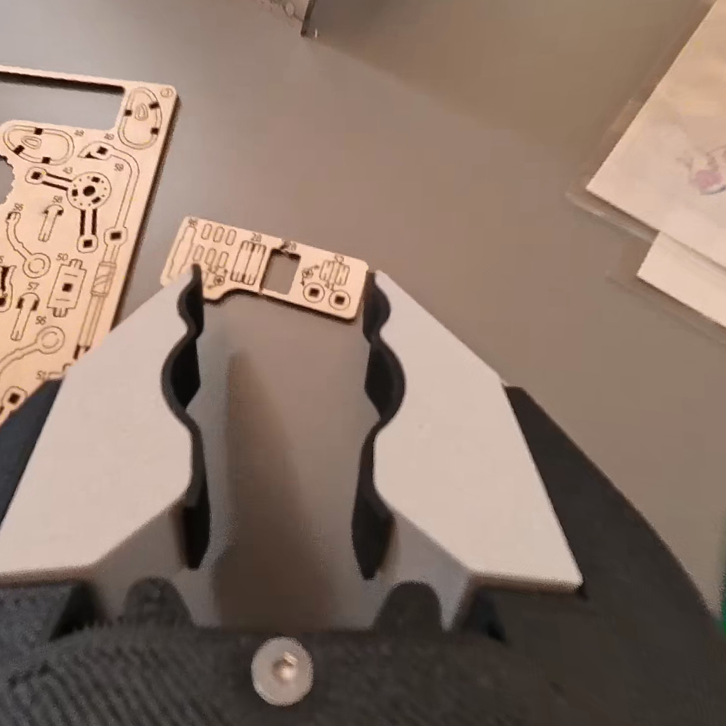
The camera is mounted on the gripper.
farthest of point 77,189 and the desk at 434,118: the desk at 434,118
camera range to the small wooden parts sheet at 267,268: 6.8 in
camera depth of point 87,507: 2.6 in
